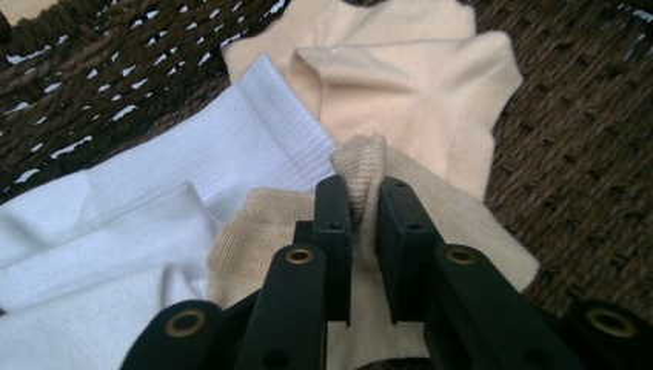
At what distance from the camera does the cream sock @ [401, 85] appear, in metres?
0.142
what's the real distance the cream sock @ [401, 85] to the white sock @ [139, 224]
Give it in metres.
0.117
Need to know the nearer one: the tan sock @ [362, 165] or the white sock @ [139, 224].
tan sock
